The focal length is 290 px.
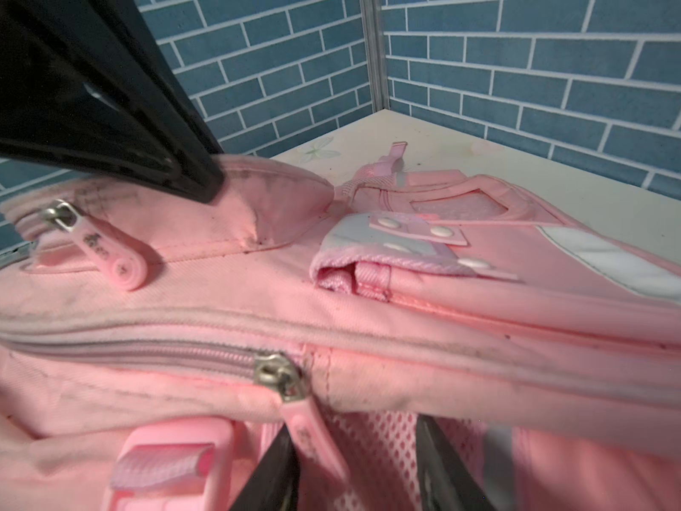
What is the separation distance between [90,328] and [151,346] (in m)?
0.026

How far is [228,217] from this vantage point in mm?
118

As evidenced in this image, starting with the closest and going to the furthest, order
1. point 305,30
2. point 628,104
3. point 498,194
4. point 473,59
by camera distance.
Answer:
point 498,194
point 628,104
point 473,59
point 305,30

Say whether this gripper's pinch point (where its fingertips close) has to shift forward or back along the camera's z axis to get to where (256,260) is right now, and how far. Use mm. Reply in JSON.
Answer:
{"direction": "forward", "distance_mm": 31}

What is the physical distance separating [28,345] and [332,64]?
71.0 cm

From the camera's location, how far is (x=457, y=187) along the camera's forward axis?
1.041 ft

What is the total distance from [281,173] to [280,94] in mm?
605

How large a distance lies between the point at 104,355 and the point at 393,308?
0.108 m

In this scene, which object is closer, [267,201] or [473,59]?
[267,201]

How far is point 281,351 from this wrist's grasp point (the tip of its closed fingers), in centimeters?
3.3

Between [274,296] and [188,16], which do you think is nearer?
[274,296]

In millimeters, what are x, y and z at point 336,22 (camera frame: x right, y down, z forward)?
(-6, -463, 633)

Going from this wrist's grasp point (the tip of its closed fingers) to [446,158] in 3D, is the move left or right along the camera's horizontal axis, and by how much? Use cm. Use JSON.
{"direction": "right", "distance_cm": 17.3}

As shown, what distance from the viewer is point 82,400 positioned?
0.115 m

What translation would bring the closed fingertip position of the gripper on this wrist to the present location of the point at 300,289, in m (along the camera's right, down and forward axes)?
(-0.019, -0.042, 0.017)

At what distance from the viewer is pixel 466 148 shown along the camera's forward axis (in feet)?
1.583

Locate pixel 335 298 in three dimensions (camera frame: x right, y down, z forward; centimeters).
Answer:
(-0.1, 1.5, 10.5)

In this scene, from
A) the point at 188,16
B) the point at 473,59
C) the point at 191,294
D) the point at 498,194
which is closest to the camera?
the point at 191,294

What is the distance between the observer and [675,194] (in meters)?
0.327

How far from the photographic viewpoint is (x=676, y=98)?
298 mm

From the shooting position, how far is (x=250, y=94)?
618mm

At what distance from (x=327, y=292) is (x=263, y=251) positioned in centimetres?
3.8

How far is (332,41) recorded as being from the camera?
647 millimetres

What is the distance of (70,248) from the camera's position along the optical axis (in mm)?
123

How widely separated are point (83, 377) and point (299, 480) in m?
0.096

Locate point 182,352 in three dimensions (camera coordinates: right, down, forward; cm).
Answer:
(-5.5, 3.2, 10.1)

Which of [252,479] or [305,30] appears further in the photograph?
[305,30]
